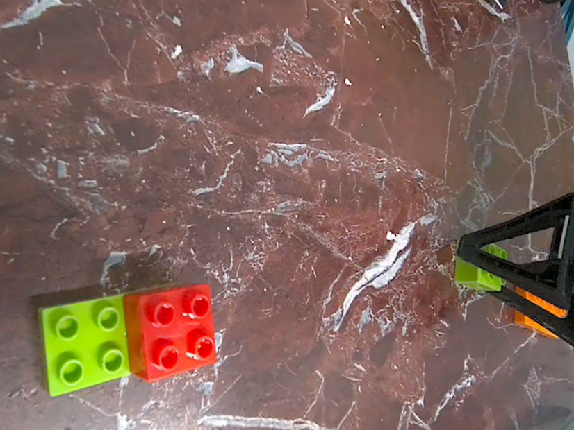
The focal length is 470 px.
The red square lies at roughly 19 cm from the camera.
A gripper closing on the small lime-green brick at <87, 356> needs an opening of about 3 cm.
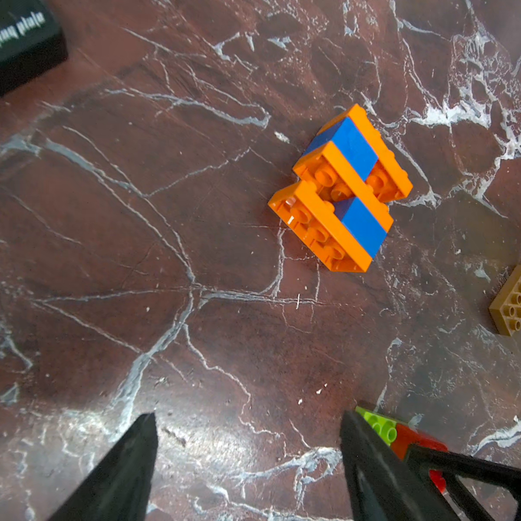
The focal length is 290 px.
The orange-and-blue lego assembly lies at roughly 17 cm from the camera.
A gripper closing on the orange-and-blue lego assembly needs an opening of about 7 cm.
